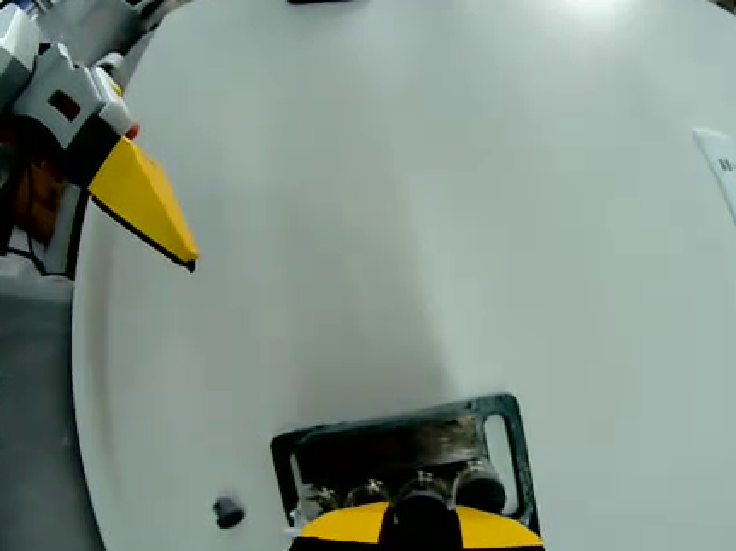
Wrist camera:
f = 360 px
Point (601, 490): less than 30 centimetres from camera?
Yep.
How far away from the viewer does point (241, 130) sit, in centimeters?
26.2 centimetres.
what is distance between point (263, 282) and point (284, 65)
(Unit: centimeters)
20.7 centimetres.
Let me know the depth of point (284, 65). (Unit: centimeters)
28.3 centimetres.
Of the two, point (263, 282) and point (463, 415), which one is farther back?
Point (263, 282).
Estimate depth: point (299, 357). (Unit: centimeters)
19.8 centimetres.
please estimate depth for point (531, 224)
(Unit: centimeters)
20.3 centimetres.
